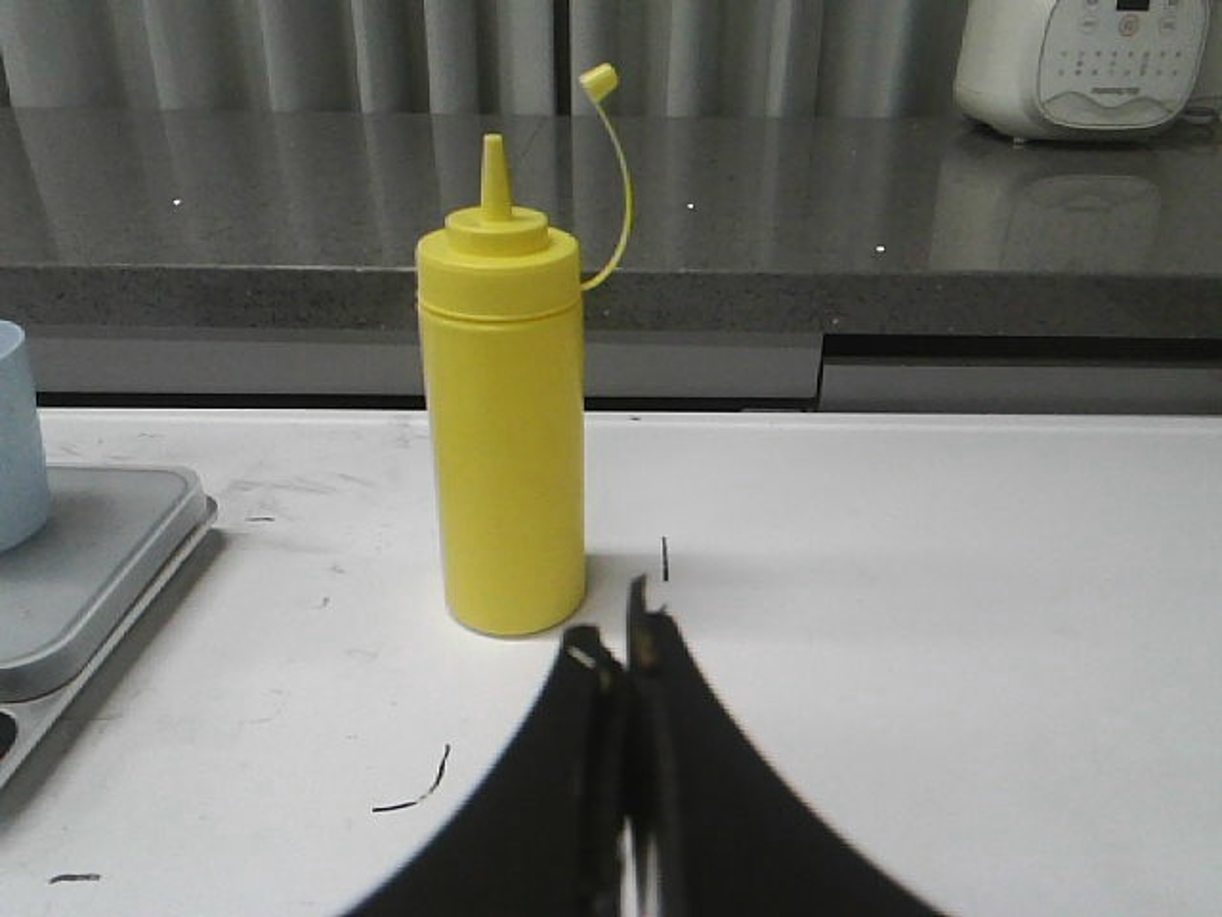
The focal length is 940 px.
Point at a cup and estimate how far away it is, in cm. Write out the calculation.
Pixel: (35, 497)
Endpoints: (24, 333), (24, 539)
Apparent size = 539 - 333 = 206 px
Real size ≈ 8.5 cm
Distance from the camera = focal length · real size / apparent size = 940 · 8.5 / 206 = 38.8 cm
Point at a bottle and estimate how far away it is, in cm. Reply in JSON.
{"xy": [499, 306], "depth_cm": 32.8}
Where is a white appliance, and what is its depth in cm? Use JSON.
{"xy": [1051, 67], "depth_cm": 86.2}
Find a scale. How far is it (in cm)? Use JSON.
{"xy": [125, 526], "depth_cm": 41.1}
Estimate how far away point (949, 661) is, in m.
0.387
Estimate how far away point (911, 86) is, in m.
1.086
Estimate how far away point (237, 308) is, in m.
0.568
